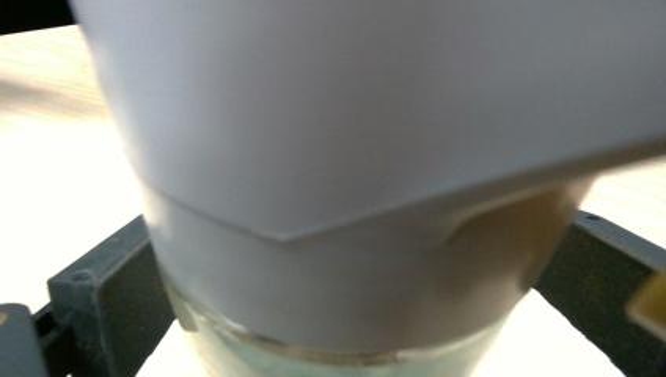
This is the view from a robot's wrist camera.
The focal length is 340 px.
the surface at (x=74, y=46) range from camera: 41.5cm
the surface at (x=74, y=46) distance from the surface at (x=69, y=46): 0.5cm
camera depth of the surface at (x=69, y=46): 41.4cm
